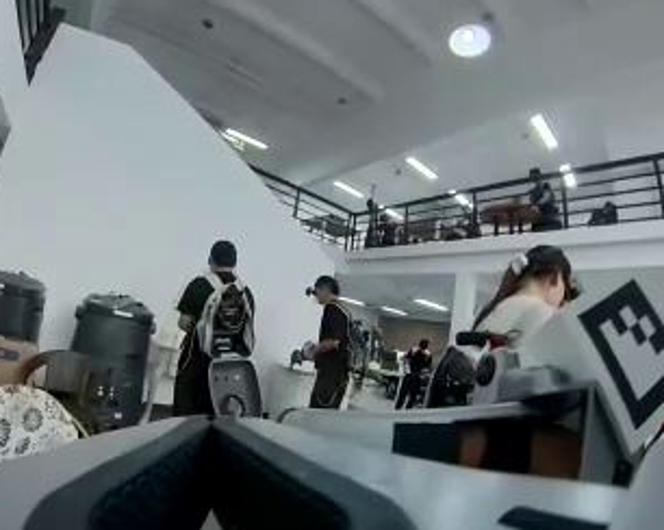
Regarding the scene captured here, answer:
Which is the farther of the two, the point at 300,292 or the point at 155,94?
the point at 300,292

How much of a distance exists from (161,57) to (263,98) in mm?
2296

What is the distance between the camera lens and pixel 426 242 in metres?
5.99

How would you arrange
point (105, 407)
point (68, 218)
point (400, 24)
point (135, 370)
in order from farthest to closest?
point (400, 24) → point (68, 218) → point (135, 370) → point (105, 407)

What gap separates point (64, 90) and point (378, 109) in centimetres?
584.4

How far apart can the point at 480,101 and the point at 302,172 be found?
155.93 inches

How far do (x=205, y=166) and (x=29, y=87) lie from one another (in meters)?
1.97

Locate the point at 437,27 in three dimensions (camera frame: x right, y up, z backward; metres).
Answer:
(2.031, 3.844, -5.064)

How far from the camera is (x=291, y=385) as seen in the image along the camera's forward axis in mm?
3348

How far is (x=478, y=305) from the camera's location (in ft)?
18.00

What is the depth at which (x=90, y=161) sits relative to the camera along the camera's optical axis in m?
2.31

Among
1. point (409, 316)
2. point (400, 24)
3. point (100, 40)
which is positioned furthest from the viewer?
point (409, 316)

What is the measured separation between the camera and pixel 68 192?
2163 mm

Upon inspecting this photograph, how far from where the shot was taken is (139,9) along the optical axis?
13.511ft

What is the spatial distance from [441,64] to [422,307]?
4.78 meters

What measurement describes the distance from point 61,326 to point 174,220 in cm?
147.1

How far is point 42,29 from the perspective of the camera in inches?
78.65

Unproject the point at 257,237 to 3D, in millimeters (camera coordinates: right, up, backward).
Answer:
(-805, 303, -3567)

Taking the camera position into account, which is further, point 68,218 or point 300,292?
point 300,292

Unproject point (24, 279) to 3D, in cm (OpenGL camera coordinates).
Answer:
(-203.8, -10.9, -155.5)

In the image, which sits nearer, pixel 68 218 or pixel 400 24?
pixel 68 218

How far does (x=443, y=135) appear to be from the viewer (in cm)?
601.9

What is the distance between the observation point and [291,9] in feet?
15.55
